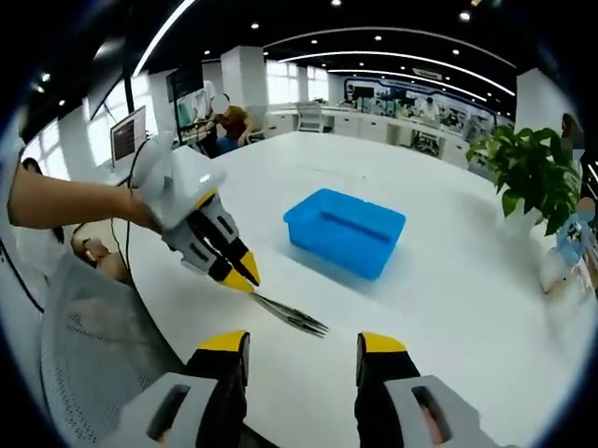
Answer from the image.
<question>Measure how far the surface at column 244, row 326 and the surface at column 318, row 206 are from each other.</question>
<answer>Measured in 3D, the distance from the surface at column 244, row 326 to the surface at column 318, row 206 is 24.8 centimeters.</answer>
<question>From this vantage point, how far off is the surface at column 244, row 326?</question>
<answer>In this image, the depth of the surface at column 244, row 326 is roughly 22.2 centimeters.</answer>
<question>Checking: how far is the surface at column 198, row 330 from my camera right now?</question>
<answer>The surface at column 198, row 330 appears at a camera distance of 21.3 centimeters.</answer>
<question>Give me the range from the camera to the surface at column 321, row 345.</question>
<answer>Measured from the camera, the surface at column 321, row 345 is 20.1 centimeters away.</answer>
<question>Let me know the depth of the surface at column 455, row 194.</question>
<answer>From the viewpoint of this photo, the surface at column 455, row 194 is 47.5 centimeters away.</answer>
